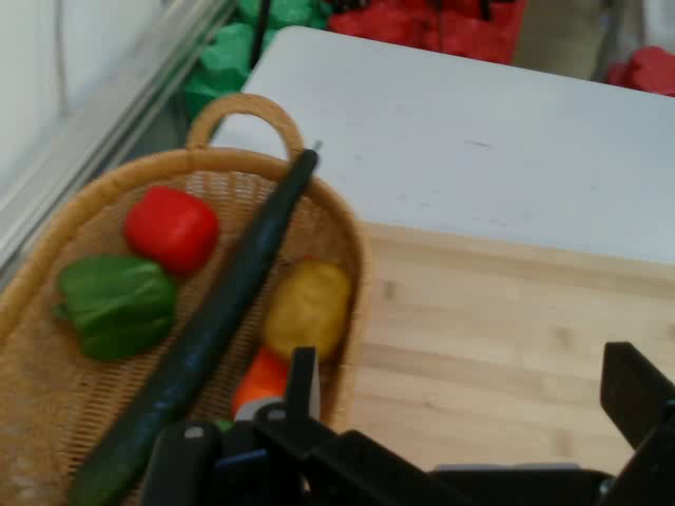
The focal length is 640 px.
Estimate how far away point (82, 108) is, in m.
0.77
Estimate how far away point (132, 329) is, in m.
0.49
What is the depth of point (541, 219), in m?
0.67
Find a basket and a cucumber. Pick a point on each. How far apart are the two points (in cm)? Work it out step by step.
Basket: pixel (42, 411), depth ≈ 47.2 cm
Cucumber: pixel (199, 354), depth ≈ 47.1 cm
Gap across the image ≈ 12.2 cm
Depth gap = 47.2 − 47.1 = 0.1 cm
Total distance = √(gap across the image² + depth gap²) = √(12.2² + 0.1²) = 12.2 cm
